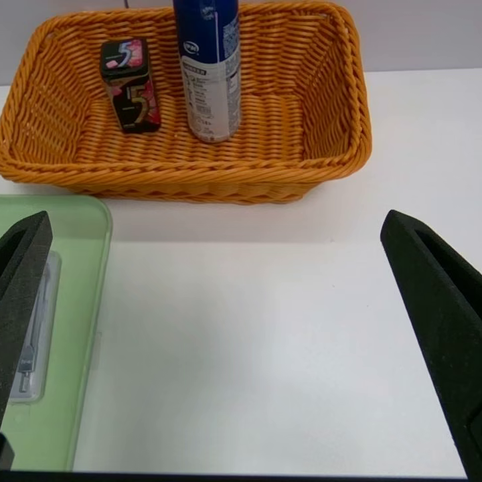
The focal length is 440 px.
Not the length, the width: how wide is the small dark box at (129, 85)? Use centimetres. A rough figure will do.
It measures about 4 cm.

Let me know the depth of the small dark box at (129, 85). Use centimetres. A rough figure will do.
About 38 cm.

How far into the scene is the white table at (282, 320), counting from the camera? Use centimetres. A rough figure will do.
I'd say 34 cm.

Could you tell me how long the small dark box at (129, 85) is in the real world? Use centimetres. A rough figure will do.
Around 9 cm, longest side.

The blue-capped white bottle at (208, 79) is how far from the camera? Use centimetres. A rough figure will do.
Approximately 35 cm.

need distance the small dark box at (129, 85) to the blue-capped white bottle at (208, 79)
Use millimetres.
They're about 76 mm apart.

